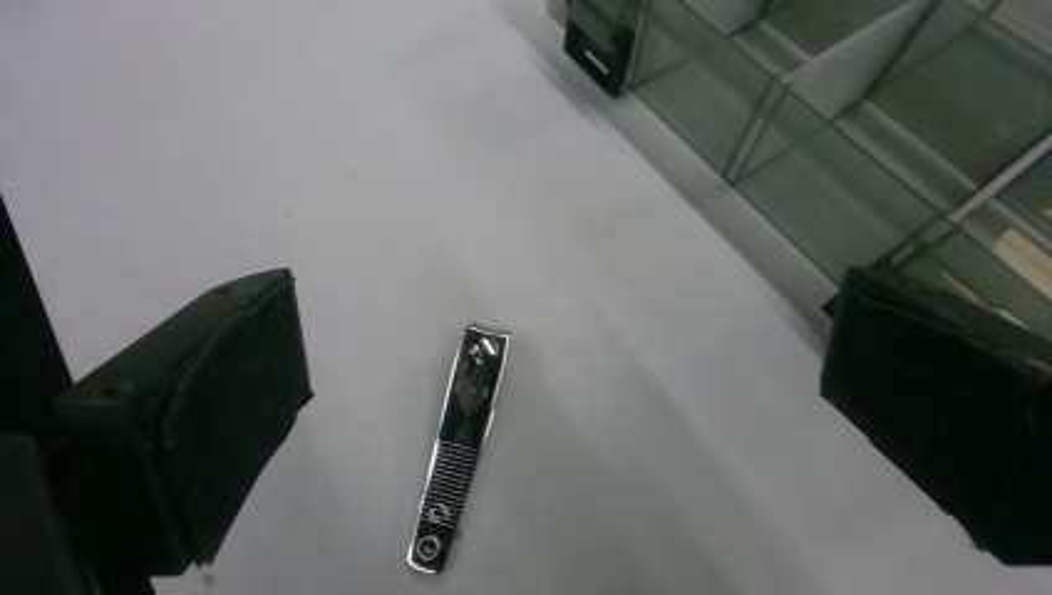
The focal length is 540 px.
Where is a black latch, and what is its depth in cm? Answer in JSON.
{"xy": [596, 58], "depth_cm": 17.0}
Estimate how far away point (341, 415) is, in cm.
13.7
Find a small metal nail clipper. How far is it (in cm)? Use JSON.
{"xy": [457, 447], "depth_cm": 12.7}
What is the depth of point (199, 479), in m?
0.062
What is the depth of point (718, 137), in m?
0.156
